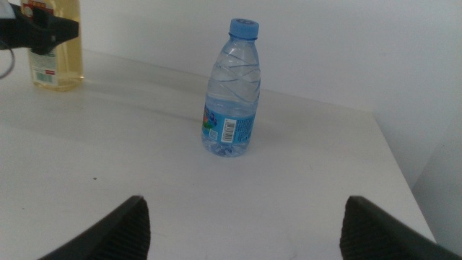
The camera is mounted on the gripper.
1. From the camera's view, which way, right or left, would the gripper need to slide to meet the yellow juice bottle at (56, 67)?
Left.
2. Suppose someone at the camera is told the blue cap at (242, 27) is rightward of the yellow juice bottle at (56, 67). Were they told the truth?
Yes.
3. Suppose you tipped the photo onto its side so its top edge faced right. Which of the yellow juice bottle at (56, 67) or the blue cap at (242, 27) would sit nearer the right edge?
The blue cap.
